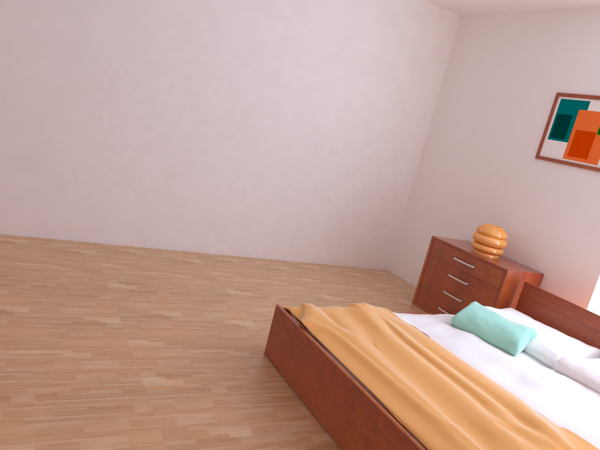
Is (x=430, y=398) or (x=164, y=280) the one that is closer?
(x=430, y=398)

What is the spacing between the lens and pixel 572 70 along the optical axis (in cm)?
390

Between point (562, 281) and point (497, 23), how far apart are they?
2.34 m

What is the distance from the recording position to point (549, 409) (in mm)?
2347

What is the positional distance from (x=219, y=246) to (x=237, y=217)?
0.30m

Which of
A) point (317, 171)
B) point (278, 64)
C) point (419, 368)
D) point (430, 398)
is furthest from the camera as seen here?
point (317, 171)

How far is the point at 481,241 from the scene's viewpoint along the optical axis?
4.03 metres

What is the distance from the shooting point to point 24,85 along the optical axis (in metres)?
3.51

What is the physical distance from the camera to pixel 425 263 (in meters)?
4.42

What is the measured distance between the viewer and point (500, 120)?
14.5ft

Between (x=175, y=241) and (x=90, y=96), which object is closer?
(x=90, y=96)

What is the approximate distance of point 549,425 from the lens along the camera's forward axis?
6.86 ft

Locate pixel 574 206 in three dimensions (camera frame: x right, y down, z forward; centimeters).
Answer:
(199, -13, 377)

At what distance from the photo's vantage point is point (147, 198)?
4.10m

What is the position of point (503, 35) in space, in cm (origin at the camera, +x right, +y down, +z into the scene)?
(176, -164, 451)

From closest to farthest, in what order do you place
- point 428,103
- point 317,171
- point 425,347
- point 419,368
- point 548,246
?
point 419,368 → point 425,347 → point 548,246 → point 317,171 → point 428,103

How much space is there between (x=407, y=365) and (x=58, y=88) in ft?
9.67

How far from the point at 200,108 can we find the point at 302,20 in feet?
3.68

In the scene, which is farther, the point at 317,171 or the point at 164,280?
the point at 317,171

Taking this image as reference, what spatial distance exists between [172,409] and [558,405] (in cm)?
176

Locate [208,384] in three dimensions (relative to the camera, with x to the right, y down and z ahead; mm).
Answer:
(-427, 749, 2436)

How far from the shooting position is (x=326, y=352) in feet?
7.83

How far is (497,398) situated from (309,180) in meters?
2.84
